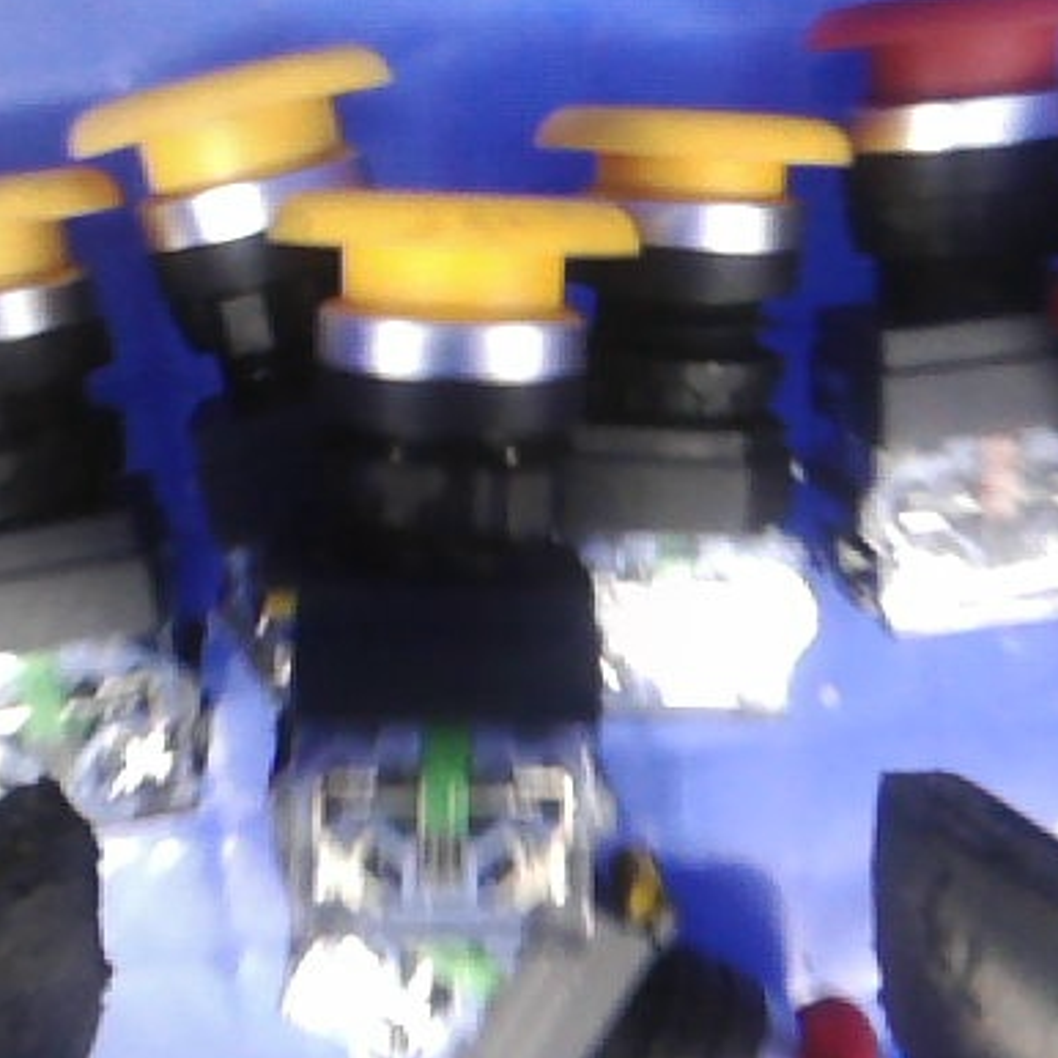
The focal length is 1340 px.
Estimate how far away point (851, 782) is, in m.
0.209
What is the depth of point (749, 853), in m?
0.209
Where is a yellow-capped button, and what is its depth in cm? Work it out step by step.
Position in the image: (242, 121)
Opposite edges: (219, 70), (246, 179)
Span in pixels = √((246 - 219)² + (179 - 70)²) = 112 px
Physical span ≈ 1.2 cm
Distance = focal length × physical span / span in pixels = 1340 × 1.2 / 112 = 14.4 cm
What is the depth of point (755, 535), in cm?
17.0
